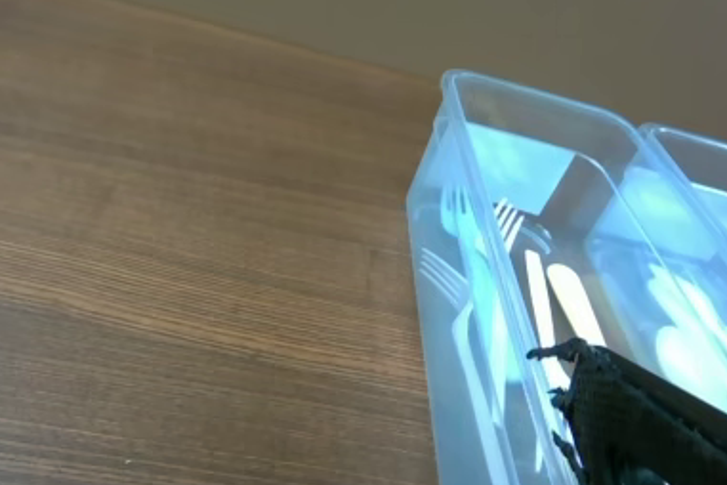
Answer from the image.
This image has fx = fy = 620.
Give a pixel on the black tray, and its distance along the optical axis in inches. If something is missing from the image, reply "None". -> None
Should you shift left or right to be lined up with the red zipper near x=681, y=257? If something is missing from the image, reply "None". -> None
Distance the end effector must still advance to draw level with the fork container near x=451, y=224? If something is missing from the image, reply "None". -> About 8.1 inches
